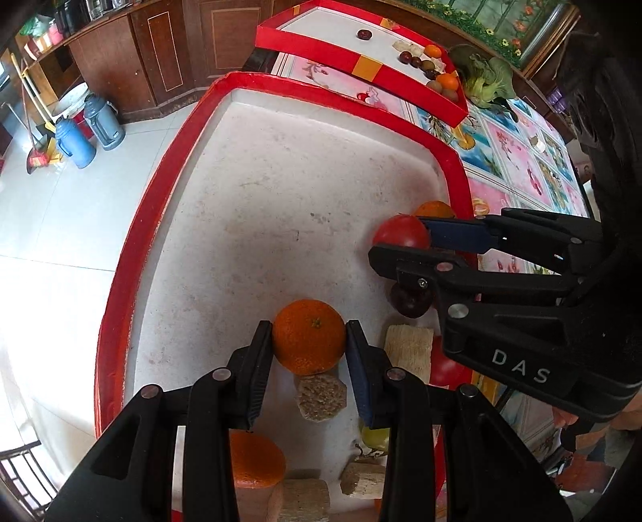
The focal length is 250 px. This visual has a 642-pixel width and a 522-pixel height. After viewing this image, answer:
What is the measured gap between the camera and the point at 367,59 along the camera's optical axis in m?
0.186

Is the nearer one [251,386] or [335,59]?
[251,386]

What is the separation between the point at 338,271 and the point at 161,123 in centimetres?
143.1

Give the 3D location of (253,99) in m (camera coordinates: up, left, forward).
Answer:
(0.127, 0.043, 0.158)

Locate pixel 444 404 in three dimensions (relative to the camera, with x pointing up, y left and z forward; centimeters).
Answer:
(-4.7, -4.5, 6.4)

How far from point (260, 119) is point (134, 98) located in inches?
53.78

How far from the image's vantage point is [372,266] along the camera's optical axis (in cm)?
12.8

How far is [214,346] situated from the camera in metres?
0.118

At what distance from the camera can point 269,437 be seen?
4.32 inches

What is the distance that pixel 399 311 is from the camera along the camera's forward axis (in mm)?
136

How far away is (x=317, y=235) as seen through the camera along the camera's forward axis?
147 mm

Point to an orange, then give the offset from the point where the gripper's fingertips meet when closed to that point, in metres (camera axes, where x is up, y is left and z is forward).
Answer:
[308, 336], offset (0.004, 0.000, -0.030)

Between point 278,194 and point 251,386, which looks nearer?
point 251,386

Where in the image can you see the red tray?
[133, 249]

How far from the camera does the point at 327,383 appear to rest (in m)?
0.104

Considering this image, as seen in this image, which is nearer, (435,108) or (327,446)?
(327,446)

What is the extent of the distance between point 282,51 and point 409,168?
0.196 m

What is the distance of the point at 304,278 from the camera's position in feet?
0.454

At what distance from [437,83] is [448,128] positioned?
6.5 centimetres
